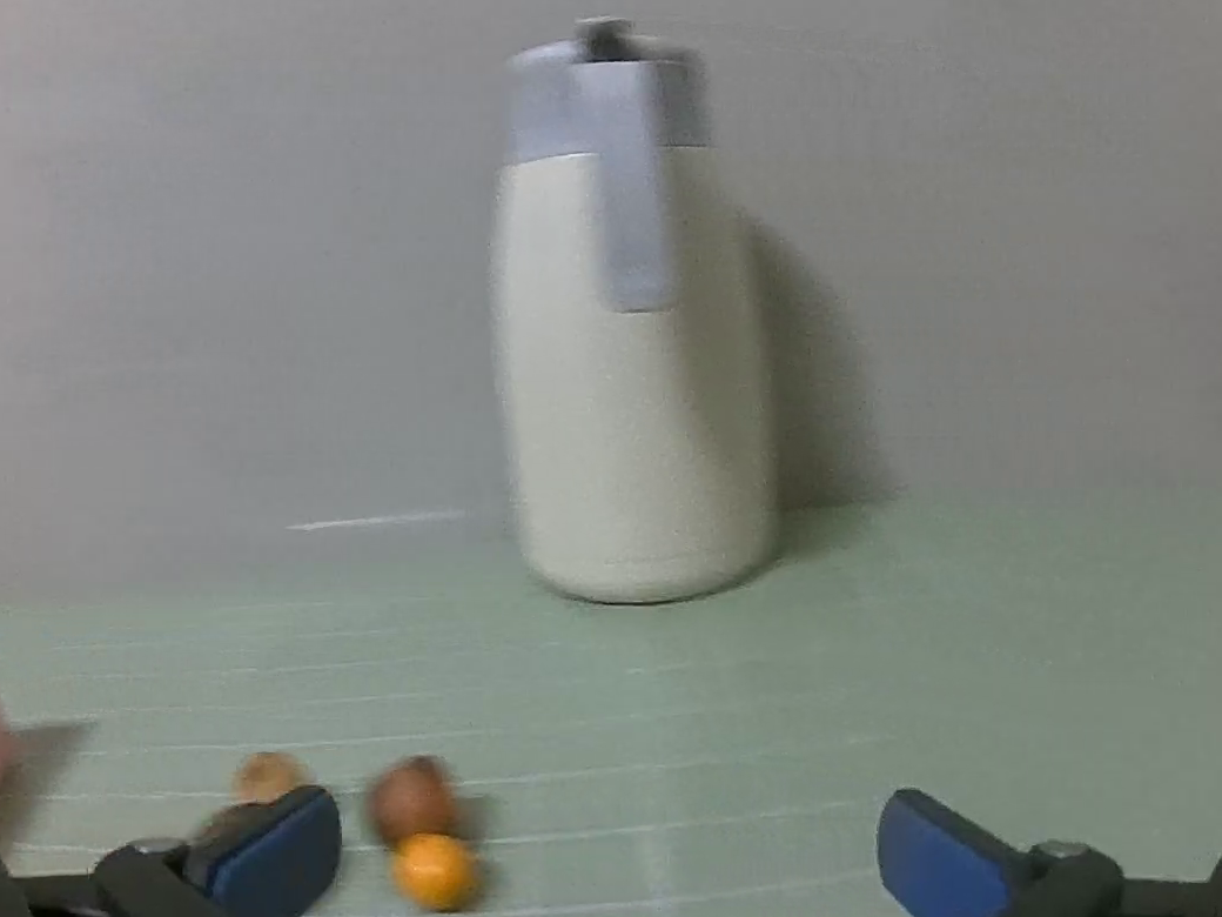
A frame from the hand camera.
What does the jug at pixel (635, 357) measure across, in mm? Approximately 126 millimetres.
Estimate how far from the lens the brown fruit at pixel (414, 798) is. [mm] Approximately 243 millimetres.
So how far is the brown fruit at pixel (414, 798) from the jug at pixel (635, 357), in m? Approximately 0.213 metres.
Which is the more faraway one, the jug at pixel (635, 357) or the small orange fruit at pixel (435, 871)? The jug.
